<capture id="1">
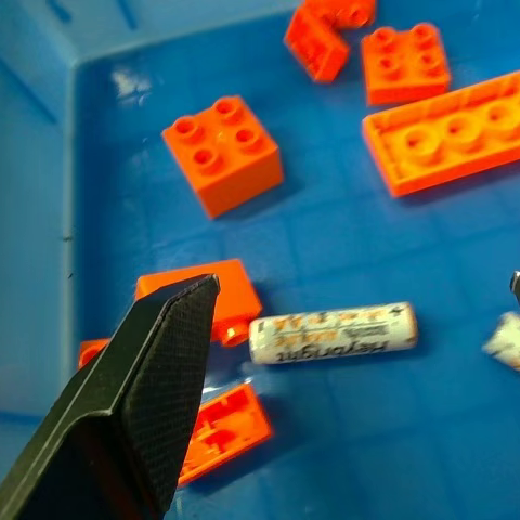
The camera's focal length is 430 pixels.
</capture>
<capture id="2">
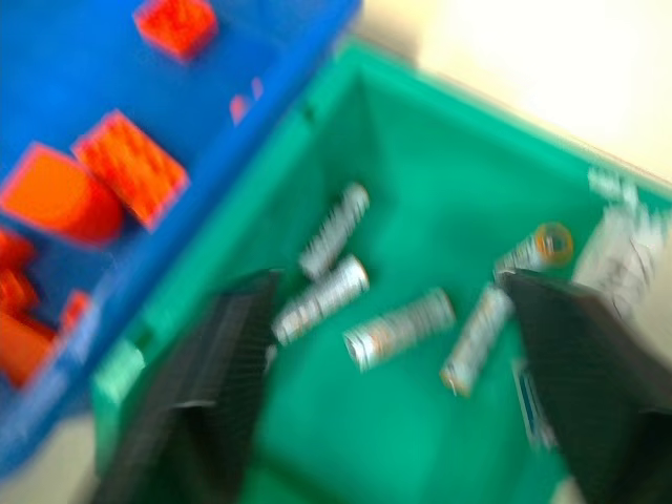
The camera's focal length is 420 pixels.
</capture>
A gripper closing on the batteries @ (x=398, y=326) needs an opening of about 1.8 cm.
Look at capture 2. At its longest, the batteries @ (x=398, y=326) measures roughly 5.2 cm.
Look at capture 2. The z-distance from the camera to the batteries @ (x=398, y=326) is 18.6 cm.
